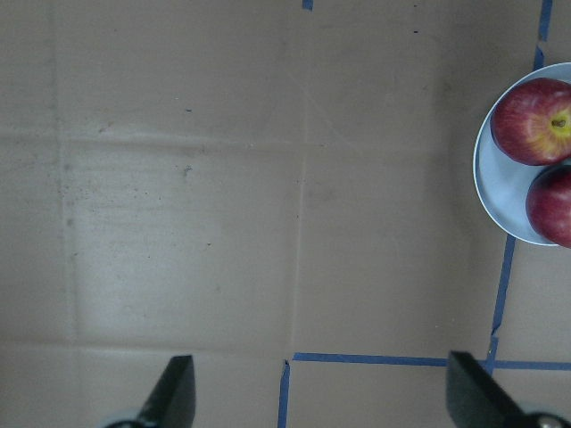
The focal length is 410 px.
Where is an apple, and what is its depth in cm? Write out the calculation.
Position in the image: (530, 124)
Edges: (530, 80), (530, 164)
Size in the image = 164 − 80 = 84 px
True size ≈ 7.5 cm
Distance = focal length × true size / size in the image = 410 × 7.5 / 84 = 36.6 cm
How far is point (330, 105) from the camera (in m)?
0.420
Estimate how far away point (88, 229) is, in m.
0.440
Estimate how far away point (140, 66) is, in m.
0.409
